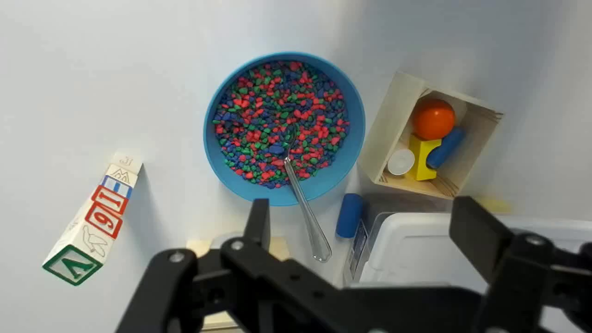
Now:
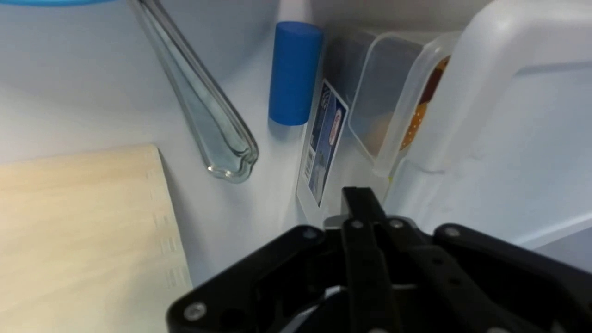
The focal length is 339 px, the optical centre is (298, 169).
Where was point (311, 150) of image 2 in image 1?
[352, 250]
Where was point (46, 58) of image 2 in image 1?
hidden
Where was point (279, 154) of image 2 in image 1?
[338, 249]
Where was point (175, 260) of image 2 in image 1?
hidden
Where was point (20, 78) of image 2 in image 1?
[245, 209]
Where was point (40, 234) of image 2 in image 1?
hidden
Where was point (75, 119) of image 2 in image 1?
hidden
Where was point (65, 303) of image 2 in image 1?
hidden
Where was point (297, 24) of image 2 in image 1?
[352, 195]
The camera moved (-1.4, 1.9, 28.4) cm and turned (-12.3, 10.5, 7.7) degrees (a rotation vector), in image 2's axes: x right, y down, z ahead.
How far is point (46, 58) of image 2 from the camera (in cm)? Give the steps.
In image 1: hidden, so can't triangulate
Depth by eye: about 18.0 cm
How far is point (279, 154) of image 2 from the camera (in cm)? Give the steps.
In image 1: (338, 249)
Lens distortion: small
With the camera's turn undone = (338, 249) rotated by (12.3, -10.5, -7.7) degrees = (281, 173)
Parallax in y = 173 - 154 = 19 px
Pixels from centre = 173 - 169 = 4 px
Depth = (focal length * move down - pixels from centre * move ahead) / parallax = (339 * 1.9 - 4 * 28.4) / 19 = (644.1 - 113.6) / 19 = 530.5 / 19 = 27.9 cm
